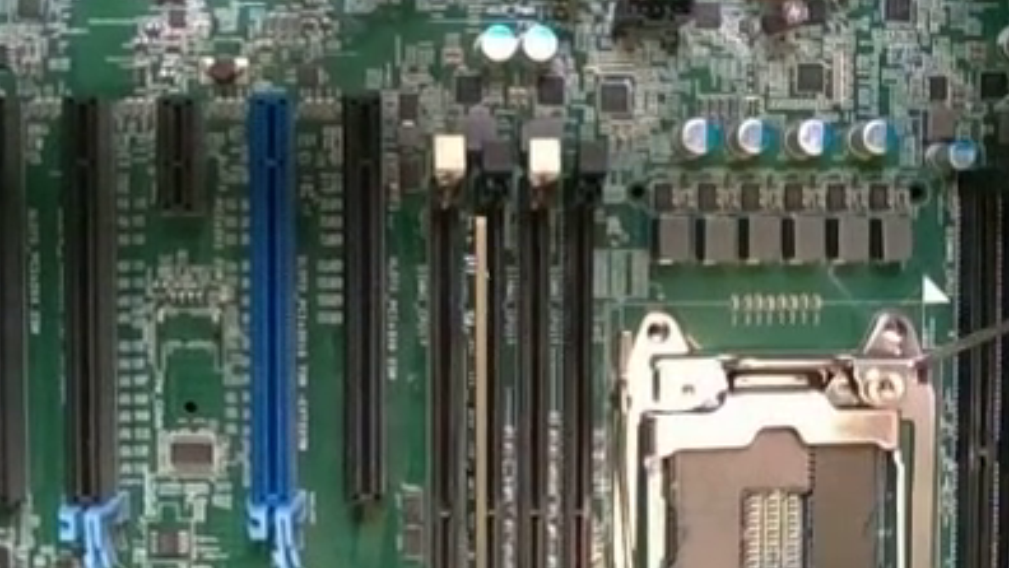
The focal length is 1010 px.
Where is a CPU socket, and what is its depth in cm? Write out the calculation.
Position in the image: (778, 482)
Edges: (625, 528), (936, 528)
Size in the image = 936 - 625 = 311 px
Actual size: about 7.5 cm
Depth = focal length * actual size / size in the image = 1010 * 7.5 / 311 = 24.4 cm
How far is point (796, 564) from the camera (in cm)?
23.4
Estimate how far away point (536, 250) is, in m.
0.228
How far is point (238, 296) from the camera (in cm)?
23.0
